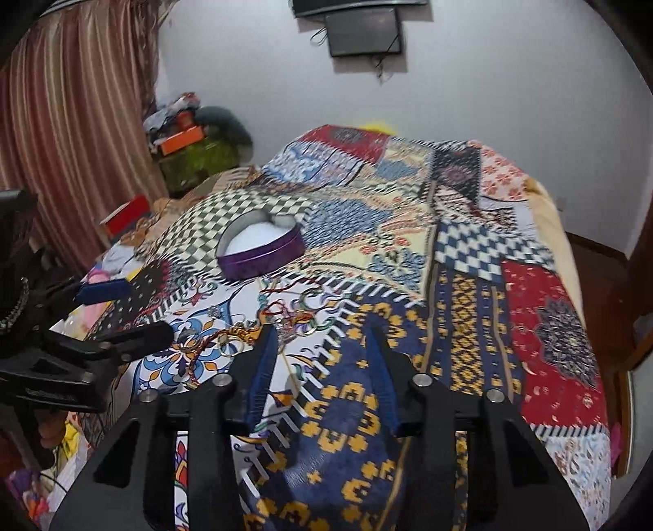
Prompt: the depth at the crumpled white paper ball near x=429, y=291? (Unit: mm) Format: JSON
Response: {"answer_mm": null}

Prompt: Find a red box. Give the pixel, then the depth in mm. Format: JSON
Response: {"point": [127, 213], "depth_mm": 977}

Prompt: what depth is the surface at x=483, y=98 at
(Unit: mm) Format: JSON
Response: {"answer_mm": 867}

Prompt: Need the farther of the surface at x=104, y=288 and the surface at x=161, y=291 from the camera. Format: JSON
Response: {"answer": "surface at x=161, y=291"}

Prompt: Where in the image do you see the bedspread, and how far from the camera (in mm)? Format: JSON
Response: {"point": [469, 286], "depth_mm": 220}

